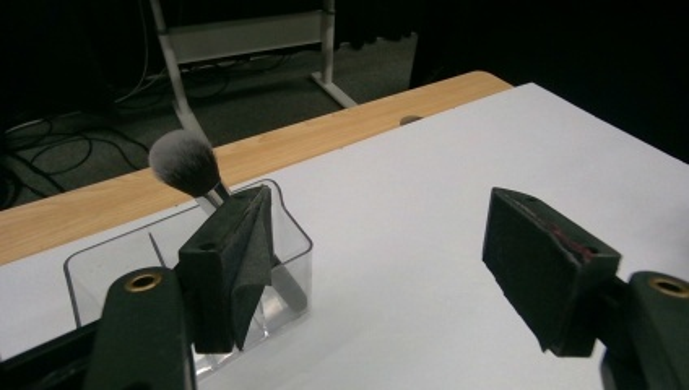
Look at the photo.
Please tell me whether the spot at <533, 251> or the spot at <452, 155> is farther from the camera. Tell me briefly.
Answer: The spot at <452, 155>, I'd say.
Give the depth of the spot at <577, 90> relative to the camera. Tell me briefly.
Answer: Depth: 35.1 in.
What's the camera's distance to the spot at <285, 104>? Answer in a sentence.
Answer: Its depth is about 69.4 in.
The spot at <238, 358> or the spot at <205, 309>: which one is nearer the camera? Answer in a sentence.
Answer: The spot at <205, 309> is nearer.
